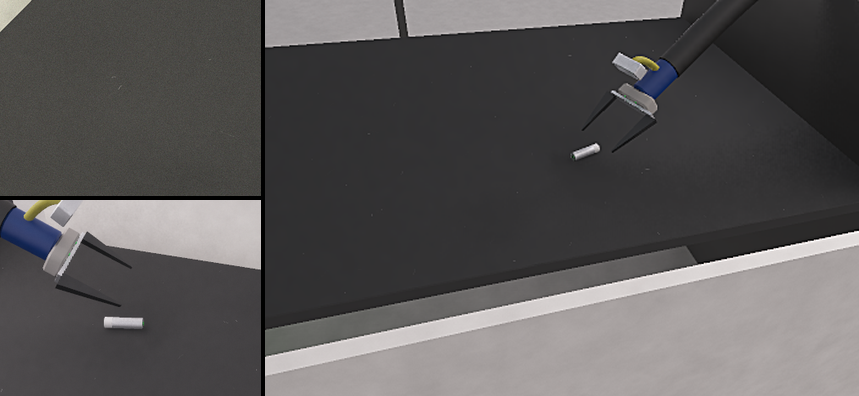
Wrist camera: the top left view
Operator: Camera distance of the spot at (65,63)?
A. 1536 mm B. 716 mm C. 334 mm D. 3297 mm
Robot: C
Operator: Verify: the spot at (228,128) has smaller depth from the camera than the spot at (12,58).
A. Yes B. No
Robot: A
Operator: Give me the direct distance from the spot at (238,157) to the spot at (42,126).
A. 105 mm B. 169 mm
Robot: B
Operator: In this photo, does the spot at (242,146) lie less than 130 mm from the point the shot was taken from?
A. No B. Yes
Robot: A
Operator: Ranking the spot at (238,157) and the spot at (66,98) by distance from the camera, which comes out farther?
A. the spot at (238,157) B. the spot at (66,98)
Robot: B
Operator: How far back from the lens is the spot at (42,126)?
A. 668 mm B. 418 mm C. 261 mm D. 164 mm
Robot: C
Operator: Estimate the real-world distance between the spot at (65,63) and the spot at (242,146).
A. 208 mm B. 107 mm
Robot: A
